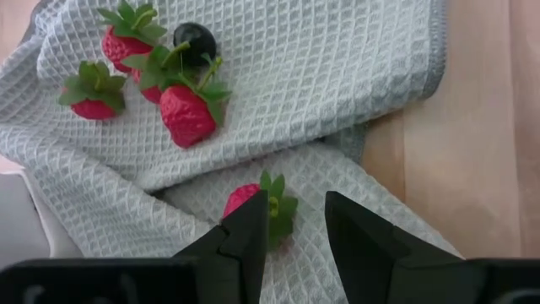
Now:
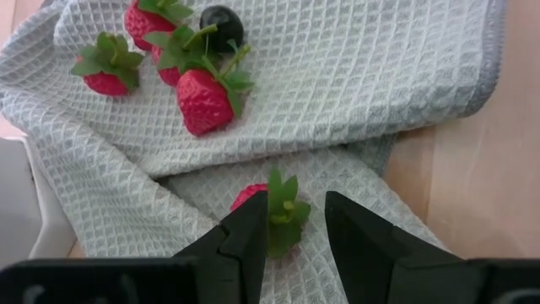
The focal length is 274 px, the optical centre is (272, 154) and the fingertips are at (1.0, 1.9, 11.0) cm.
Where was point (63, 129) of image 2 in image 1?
[58, 157]
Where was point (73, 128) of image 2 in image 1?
[68, 155]
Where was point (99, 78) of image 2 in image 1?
[85, 106]
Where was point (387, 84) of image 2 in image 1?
[351, 78]
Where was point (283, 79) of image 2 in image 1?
[258, 84]
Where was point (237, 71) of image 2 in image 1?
[214, 82]
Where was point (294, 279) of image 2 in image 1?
[290, 268]
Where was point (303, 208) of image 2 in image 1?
[290, 202]
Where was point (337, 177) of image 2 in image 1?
[318, 169]
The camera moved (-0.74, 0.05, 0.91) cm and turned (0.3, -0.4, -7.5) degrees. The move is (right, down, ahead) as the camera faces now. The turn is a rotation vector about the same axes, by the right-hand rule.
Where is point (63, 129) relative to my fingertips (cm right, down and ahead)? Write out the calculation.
In image 1: (58, 157)
Lens distortion: small
With the camera's turn undone = (58, 157) rotated by (-0.3, 0.4, 7.5) degrees = (62, 131)
Disparity in y = 131 - 129 = 2 px, too small to triangulate
Depth ≈ 15.6 cm
Right of the camera = (x - centre x) * depth / focal length = (63 - 272) * 15.6 / 274 = -11.9 cm
Down from the camera = (y - centre y) * depth / focal length = (129 - 154) * 15.6 / 274 = -1.4 cm
Offset = (right, down, depth) - fingertips = (-11.9, -1.4, 15.6) - (1.0, 1.9, 11.0) = (-12.9, -3.3, 4.6) cm
Between the fingers? no
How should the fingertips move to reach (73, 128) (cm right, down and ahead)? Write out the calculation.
In image 1: (68, 155)
Lens distortion: small
With the camera's turn undone = (68, 155) rotated by (-0.3, 0.4, 7.5) degrees = (73, 130)
Disparity in y = 130 - 128 = 2 px, too small to triangulate
Depth ≈ 15.7 cm
Right of the camera = (x - centre x) * depth / focal length = (73 - 272) * 15.7 / 274 = -11.4 cm
Down from the camera = (y - centre y) * depth / focal length = (128 - 154) * 15.7 / 274 = -1.5 cm
Offset = (right, down, depth) - fingertips = (-11.4, -1.5, 15.7) - (1.0, 1.9, 11.0) = (-12.4, -3.4, 4.7) cm
Between the fingers? no
